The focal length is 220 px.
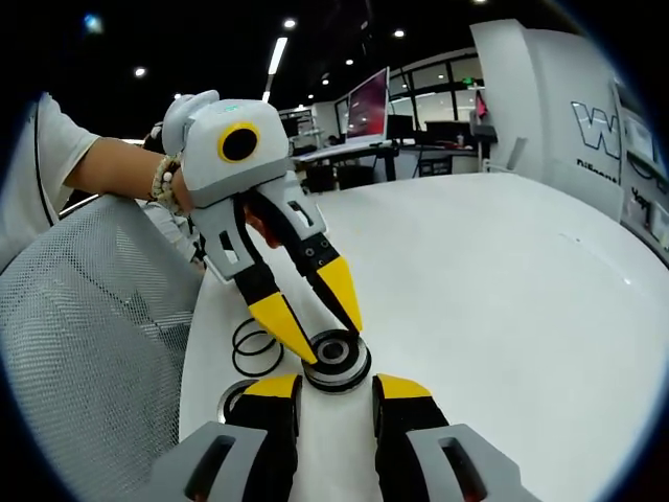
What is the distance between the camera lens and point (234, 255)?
0.439 ft

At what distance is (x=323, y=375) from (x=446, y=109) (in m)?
3.349

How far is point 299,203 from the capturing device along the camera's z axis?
5.95 inches

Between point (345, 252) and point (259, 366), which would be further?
point (345, 252)

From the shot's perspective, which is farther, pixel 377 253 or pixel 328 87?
pixel 328 87

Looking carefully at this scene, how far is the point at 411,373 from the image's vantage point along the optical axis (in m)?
0.125

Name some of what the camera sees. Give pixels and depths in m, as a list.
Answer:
- held wheel [337,356]: 0.125 m

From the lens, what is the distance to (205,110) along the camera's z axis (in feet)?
0.311

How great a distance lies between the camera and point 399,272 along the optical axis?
217 millimetres

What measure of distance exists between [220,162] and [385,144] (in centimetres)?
51.7

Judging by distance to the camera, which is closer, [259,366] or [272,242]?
[259,366]

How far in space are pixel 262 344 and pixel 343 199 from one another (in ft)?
1.194

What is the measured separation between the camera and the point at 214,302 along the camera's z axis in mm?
215

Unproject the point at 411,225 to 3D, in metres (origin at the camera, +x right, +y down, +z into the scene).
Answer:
(0.106, -0.055, 0.303)

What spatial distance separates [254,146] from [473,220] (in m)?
0.320

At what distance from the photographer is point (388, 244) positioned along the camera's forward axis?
0.879 feet

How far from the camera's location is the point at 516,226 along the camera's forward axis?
0.866ft

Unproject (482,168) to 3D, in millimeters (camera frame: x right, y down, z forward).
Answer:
(1240, -813, 1471)
